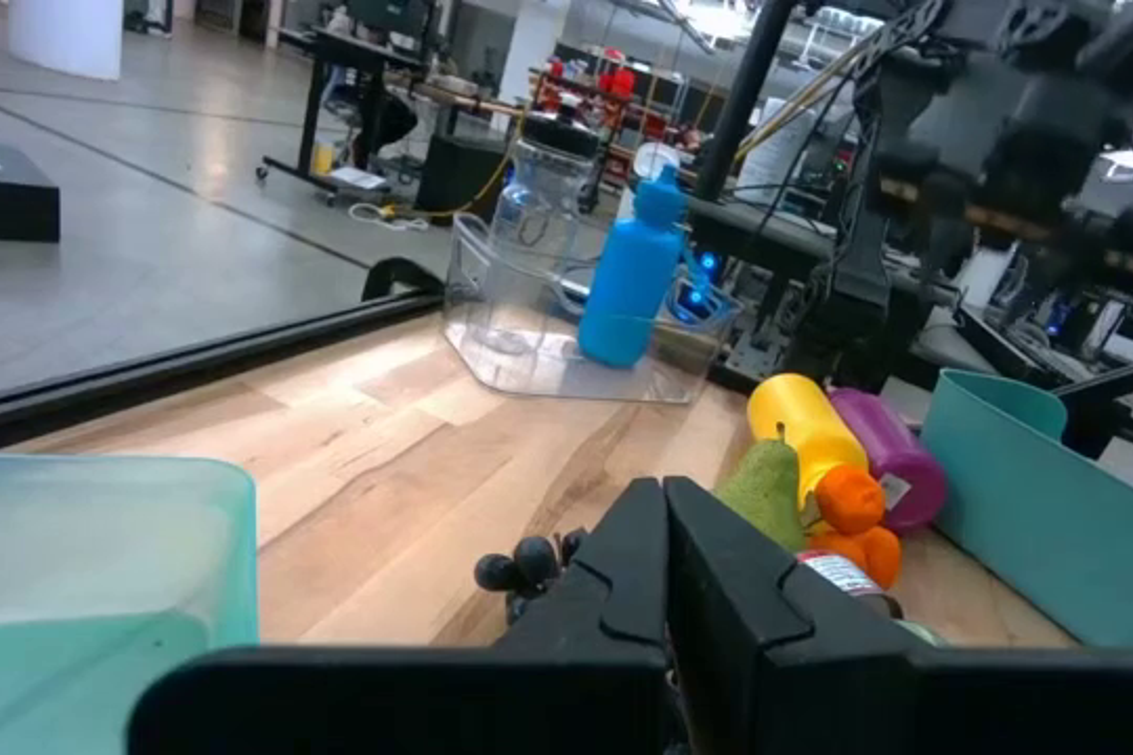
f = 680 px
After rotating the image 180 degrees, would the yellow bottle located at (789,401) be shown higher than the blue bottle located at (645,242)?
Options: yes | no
yes
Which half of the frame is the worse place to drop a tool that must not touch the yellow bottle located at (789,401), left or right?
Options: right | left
right
